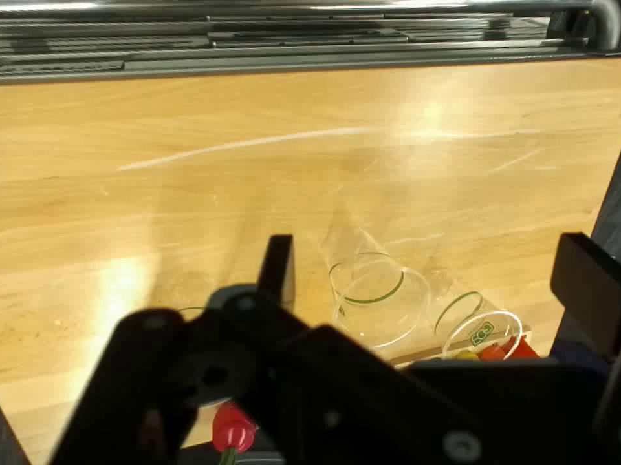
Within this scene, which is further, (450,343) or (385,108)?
(450,343)

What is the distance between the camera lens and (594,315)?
0.131m

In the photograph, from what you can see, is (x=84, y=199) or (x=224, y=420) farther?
(x=224, y=420)

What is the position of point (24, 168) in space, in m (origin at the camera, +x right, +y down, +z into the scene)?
(-0.230, -0.052, 0.406)

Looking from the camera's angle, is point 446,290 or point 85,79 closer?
point 85,79

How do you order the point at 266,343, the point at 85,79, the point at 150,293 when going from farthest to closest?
the point at 150,293 → the point at 85,79 → the point at 266,343

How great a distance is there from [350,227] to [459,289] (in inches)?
7.17

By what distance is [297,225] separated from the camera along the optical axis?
48.2cm

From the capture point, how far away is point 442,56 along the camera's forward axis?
0.441 metres

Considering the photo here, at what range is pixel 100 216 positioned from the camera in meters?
0.438

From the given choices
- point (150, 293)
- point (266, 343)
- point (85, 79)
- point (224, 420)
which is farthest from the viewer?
point (224, 420)

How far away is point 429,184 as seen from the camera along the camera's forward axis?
49.3 cm

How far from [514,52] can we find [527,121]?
73 millimetres

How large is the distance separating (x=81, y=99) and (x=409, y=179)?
0.300m

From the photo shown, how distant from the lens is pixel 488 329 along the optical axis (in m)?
0.621

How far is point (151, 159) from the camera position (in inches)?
16.67

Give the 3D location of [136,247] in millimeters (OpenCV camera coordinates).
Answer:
(-161, 14, 459)

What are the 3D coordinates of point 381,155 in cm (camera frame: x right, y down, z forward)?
(7.0, -7.6, 46.5)

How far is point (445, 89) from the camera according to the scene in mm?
447

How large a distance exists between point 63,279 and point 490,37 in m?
0.478

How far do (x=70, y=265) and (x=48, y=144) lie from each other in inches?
4.53

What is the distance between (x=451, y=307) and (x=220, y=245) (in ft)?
0.991

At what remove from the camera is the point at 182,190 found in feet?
1.448
